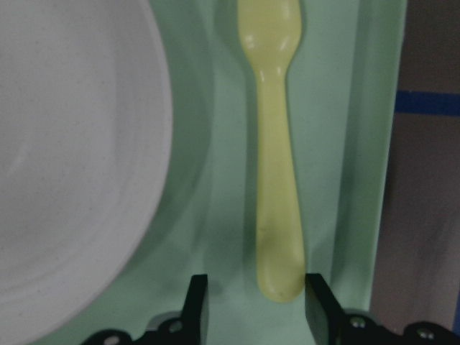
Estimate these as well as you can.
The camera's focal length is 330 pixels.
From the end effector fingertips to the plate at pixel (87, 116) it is 4 inches.
